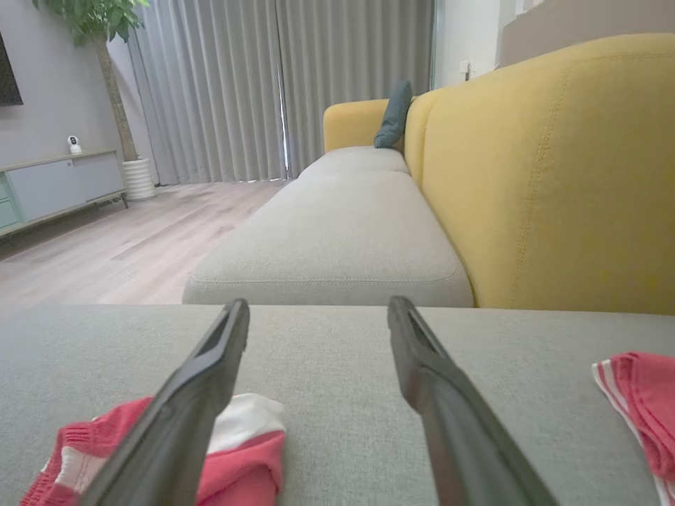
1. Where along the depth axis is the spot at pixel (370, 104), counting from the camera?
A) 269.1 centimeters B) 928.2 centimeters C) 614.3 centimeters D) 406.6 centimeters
A
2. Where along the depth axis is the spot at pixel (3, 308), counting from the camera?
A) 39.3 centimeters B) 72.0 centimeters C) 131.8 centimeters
C
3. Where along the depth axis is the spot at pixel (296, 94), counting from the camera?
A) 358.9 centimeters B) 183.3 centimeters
A
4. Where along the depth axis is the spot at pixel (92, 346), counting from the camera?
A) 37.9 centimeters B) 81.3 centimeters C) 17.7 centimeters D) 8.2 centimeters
A
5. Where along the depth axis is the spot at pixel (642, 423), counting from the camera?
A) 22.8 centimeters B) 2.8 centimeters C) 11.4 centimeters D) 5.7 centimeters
A
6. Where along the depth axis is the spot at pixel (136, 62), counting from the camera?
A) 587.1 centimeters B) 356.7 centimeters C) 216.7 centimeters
B
